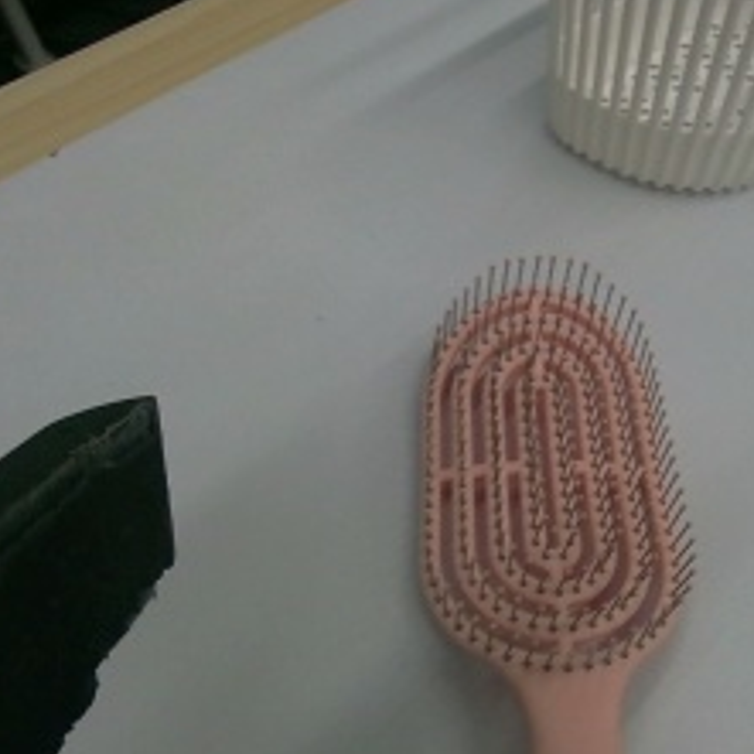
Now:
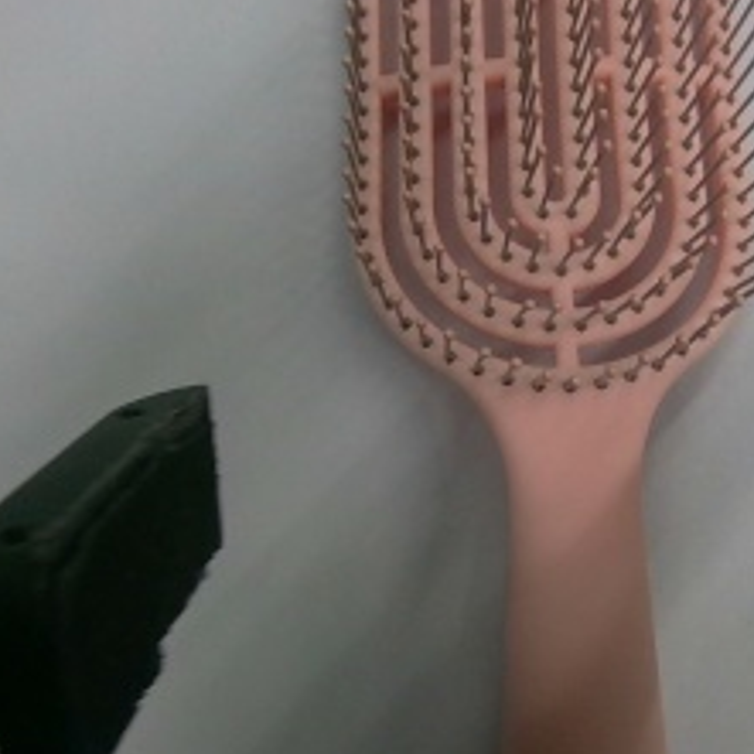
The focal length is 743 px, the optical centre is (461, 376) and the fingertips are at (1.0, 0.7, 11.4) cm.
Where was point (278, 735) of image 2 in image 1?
out of view
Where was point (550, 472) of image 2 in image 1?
[558, 722]
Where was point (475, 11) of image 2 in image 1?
[501, 436]
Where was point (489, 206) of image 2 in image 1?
[512, 552]
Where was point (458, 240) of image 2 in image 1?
[492, 573]
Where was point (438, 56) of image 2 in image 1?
[477, 459]
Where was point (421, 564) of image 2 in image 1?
out of view
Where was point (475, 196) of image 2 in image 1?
[503, 545]
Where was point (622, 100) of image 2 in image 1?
[592, 487]
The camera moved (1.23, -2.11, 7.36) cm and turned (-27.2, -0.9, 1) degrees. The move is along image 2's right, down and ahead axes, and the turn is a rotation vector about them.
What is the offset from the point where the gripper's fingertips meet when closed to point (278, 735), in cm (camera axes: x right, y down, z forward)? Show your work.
Same point in image 1: out of view, so can't triangulate
Estimated depth ~ 13.3 cm
Right of the camera = (x - centre x) * depth / focal length = (278 - 461) * 13.3 / 743 = -3.3 cm
Down from the camera = (y - centre y) * depth / focal length = (735 - 376) * 13.3 / 743 = 6.4 cm
Offset = (right, down, depth) - fingertips = (-3.3, 6.4, 13.3) - (1.0, 0.7, 11.4) = (-4.3, 5.7, 1.9) cm
Between the fingers? no
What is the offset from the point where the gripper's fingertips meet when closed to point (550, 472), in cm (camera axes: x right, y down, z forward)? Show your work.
Same point in image 1: (558, 722)
Lens distortion: small
With the camera's turn undone = (558, 722) rotated by (27.2, 0.9, -1) degrees = (563, 346)
Disparity in y = 346 - 472 = -126 px
Pixels from centre = 346 - 376 = -30 px
Depth = (focal length * move down - pixels from centre * move ahead) / disparity = (743 * (-2.11) - (-30) * 7.36) / (-126) = (-1567.73 - (-220.8)) / (-126) = -1346.93 / (-126) = 10.7 cm
Right of the camera = (x - centre x) * depth / focal length = (550 - 461) * 10.7 / 743 = 1.3 cm
Down from the camera = (y - centre y) * depth / focal length = (472 - 376) * 10.7 / 743 = 1.4 cm
Offset = (right, down, depth) - fingertips = (1.3, 1.4, 10.7) - (1.0, 0.7, 11.4) = (0.3, 0.7, -0.7) cm
Between the fingers? yes
